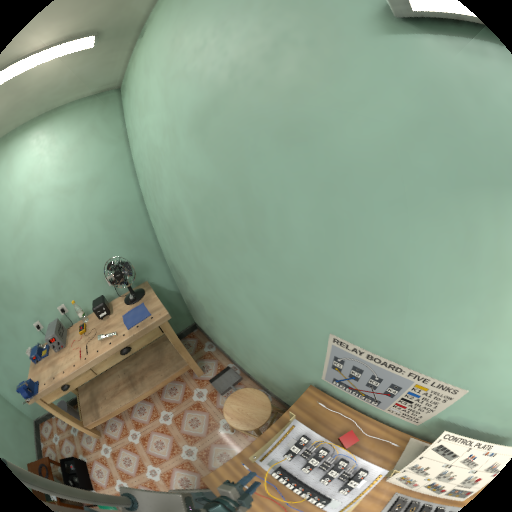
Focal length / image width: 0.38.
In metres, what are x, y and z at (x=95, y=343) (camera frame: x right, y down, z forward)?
(-1.116, 0.608, 0.947)

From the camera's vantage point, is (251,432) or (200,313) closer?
(251,432)

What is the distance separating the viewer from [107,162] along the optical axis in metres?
1.113

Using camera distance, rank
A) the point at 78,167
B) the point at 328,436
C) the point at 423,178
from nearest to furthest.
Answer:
the point at 423,178 < the point at 328,436 < the point at 78,167

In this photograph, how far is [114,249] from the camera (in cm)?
134.4

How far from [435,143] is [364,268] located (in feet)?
0.820

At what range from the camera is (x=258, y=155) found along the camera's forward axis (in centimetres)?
39.1

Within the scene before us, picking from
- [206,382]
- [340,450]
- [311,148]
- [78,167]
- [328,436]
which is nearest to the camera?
[311,148]

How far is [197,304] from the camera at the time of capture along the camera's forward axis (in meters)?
1.514

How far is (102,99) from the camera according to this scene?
86.3cm

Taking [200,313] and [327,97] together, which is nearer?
[327,97]

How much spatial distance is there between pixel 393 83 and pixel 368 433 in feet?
3.133

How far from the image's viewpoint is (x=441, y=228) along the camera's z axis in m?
0.192

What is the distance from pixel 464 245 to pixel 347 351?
1.315 feet

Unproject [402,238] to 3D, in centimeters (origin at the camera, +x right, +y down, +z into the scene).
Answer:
(23.1, -2.8, 25.0)

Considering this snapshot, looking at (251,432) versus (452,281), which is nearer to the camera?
(452,281)

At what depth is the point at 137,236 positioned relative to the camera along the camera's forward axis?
146.7 centimetres

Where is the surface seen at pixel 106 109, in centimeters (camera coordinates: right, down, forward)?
(-119.8, -117.4, 92.9)

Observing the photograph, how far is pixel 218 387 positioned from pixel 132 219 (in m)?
1.625

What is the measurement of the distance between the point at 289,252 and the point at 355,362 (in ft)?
1.203

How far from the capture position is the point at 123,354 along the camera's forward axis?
1.007m

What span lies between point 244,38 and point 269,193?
38.1 centimetres

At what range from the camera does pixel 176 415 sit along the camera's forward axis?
3.927ft
